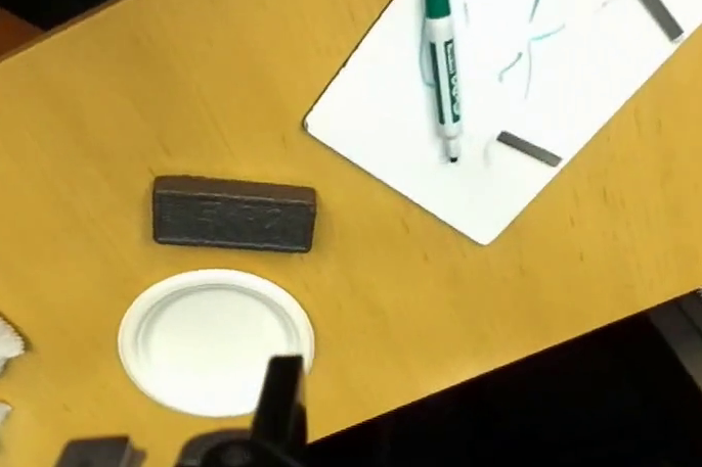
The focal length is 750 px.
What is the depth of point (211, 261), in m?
0.63
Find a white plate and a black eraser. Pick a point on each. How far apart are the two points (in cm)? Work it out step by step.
White plate: pixel (212, 320), depth ≈ 66.7 cm
Black eraser: pixel (217, 213), depth ≈ 58.3 cm
Gap across the image ≈ 8.8 cm
Depth gap = 66.7 - 58.3 = 8.4 cm
Distance = √(gap across the image² + depth gap²) = √(8.8² + 8.4²) = 12.2 cm
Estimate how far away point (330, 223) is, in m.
0.62
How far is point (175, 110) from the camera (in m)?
0.56
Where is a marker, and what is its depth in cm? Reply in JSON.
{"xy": [440, 39], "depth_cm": 53.7}
